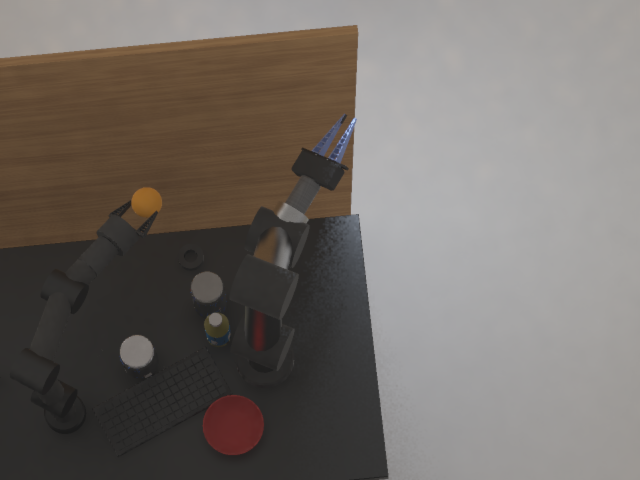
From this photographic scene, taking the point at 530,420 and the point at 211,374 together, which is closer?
the point at 211,374

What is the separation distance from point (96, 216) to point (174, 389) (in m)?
0.754

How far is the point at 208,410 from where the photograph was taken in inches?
159.97

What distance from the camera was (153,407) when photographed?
408.4cm

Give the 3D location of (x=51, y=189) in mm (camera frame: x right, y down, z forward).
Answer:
(-678, -127, 4451)

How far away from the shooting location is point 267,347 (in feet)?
12.803

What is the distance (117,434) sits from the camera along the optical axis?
4067 mm

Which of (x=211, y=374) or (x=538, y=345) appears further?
(x=538, y=345)

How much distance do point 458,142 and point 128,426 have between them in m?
1.469

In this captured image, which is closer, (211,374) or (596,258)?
(211,374)

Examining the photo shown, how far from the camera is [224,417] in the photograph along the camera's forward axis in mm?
4089

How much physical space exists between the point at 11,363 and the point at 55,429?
0.667ft

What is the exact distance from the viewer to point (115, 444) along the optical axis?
4060 mm

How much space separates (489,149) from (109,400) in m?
1.496

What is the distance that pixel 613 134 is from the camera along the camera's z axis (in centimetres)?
505.1

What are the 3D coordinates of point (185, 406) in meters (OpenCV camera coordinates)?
(-0.312, 0.386, 4.084)

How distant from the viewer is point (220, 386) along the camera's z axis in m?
4.102
